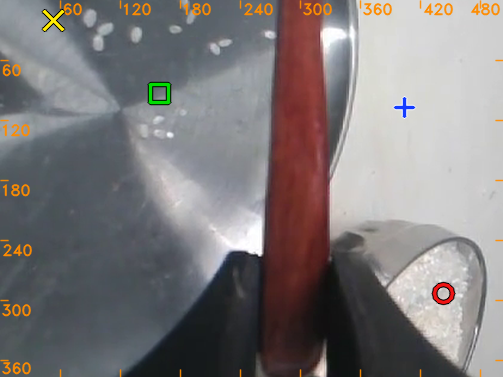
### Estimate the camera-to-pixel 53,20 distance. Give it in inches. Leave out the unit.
6.7

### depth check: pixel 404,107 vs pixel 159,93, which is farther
pixel 404,107

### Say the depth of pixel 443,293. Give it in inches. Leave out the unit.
11.2

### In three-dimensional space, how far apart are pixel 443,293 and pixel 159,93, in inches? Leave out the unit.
6.7

